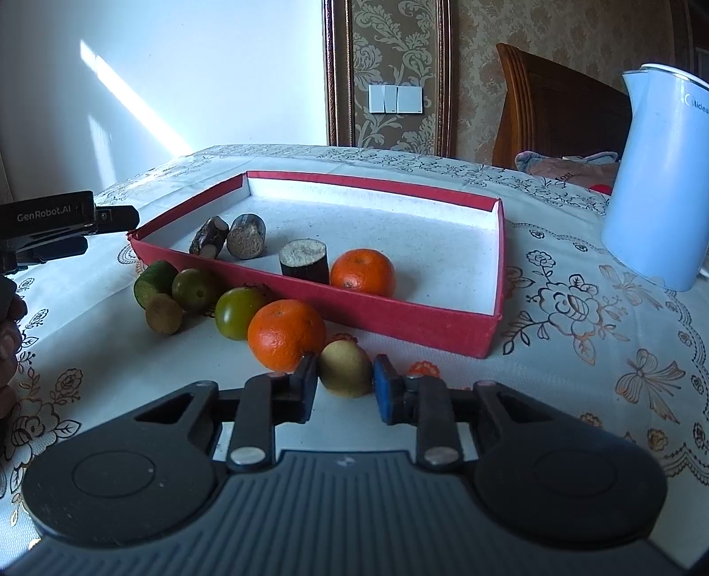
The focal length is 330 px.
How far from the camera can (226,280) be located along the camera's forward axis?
0.748 feet

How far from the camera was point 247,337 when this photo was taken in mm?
194

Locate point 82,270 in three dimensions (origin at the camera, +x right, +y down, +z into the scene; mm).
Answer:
(-295, -12, 287)

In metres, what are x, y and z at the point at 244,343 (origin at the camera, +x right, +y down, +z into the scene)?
(-0.063, 0.040, 0.201)

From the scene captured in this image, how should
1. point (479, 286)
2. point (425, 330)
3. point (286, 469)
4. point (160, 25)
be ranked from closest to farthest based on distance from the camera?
point (286, 469)
point (425, 330)
point (479, 286)
point (160, 25)

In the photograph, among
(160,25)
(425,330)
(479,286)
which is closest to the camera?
(425,330)

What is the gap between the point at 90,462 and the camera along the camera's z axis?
43mm

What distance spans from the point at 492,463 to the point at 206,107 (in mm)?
1061

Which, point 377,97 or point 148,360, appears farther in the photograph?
point 377,97

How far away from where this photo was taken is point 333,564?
0.032 meters

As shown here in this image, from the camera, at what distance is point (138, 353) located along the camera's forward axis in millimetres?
190

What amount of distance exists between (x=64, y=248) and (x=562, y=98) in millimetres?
1509

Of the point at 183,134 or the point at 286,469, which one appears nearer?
the point at 286,469

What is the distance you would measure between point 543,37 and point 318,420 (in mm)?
1541

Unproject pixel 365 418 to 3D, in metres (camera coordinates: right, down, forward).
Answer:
(0.011, 0.068, 0.154)

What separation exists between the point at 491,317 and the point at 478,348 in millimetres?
24

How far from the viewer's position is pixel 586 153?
3.469ft

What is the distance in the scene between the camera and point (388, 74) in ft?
2.784

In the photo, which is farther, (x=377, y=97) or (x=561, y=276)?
(x=377, y=97)

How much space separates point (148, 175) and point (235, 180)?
392 mm

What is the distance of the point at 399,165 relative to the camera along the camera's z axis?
539 millimetres

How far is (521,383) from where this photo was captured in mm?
163

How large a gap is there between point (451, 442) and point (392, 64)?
1.039 m
